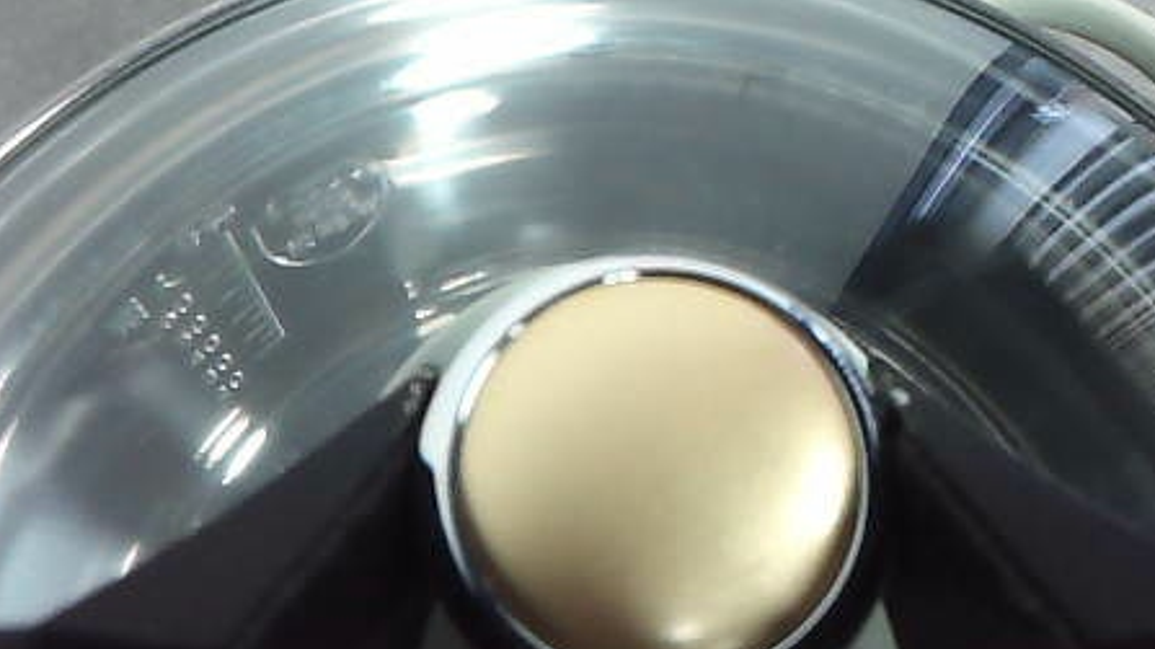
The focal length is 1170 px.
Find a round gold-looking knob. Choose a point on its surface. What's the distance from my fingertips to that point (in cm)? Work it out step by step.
Where the fingertips would meet: pixel (653, 401), depth ≈ 13.3 cm
Round gold-looking knob: pixel (662, 453), depth ≈ 10.2 cm
Ahead = object depth - fingertip depth = 10.2 - 13.3 = -3.1 cm
Right of the fingertips ≈ 0.1 cm
Down from the fingertips ≈ -0.2 cm
Straight-line distance = sqrt(ahead^2 + right^2 + down^2) = sqrt((-3.1)^2 + 0.1^2 + (-0.2)^2) = 3.1 cm
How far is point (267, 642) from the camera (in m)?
0.086
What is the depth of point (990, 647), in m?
0.098
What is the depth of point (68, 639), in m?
0.065
